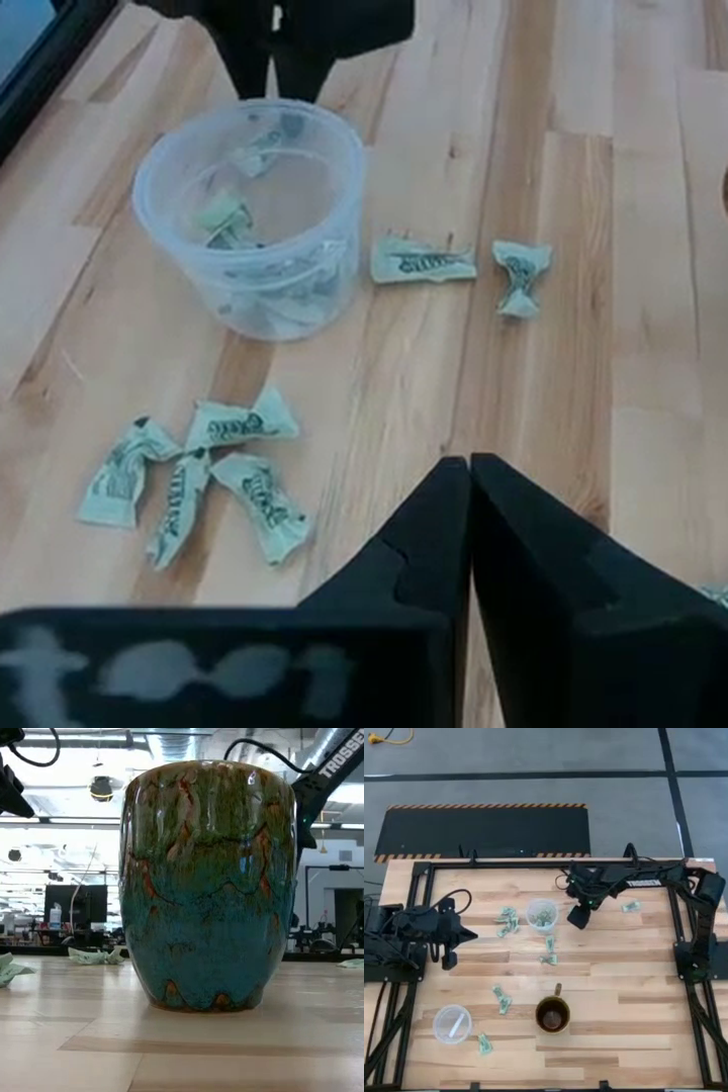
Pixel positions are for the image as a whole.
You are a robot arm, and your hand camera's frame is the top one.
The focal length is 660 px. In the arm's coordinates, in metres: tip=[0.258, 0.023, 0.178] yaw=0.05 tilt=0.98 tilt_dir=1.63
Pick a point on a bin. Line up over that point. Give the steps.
Bin: pixel (253, 260)
Going straight down, the gripper lands at: (450, 691)
Offset right in the image ≈ -0.080 m
Offset up in the image ≈ 0.152 m
Image right, in the arm's axes = (cos(yaw), sin(yaw)) = (cos(0.05), sin(0.05)) = (0.999, 0.050)
Image up, in the arm's axes = (-sin(yaw), cos(yaw)) = (-0.050, 0.999)
Move = offset right × image right + offset up × image up = -0.080 × (0.999, 0.050) + 0.152 × (-0.050, 0.999) = (-0.088, 0.148) m
New position = tip + move = (0.258, 0.023) + (-0.088, 0.148) = (0.170, 0.171) m
Distance to move = √((-0.088)² + 0.148²) = 0.172 m
Lined up before moving (within 0.02 m)? 0.172 ≥ 0.02, so no
